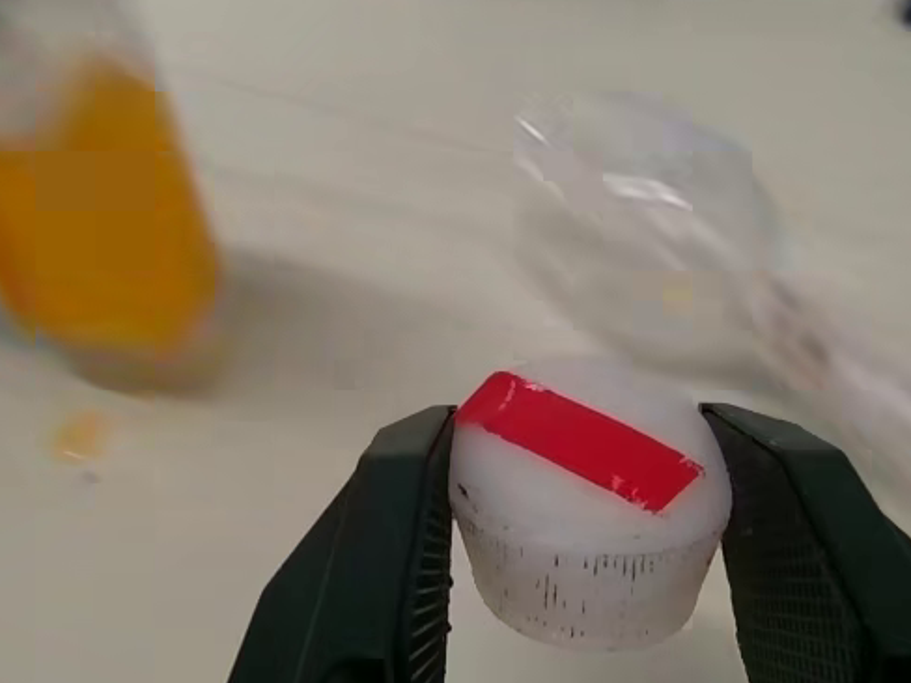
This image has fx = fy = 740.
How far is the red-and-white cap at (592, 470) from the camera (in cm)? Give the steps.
Real span ≈ 3.3 cm
Opposite edges: (581, 648), (600, 361)
Span in pixels = √((600 - 581)² + (648 - 361)²) = 288 px
Distance from the camera = focal length · real span / span in pixels = 740 · 3.3 / 288 = 8.5 cm
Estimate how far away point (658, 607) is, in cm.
8.1
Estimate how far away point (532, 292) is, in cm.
25.9
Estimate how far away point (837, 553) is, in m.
0.065
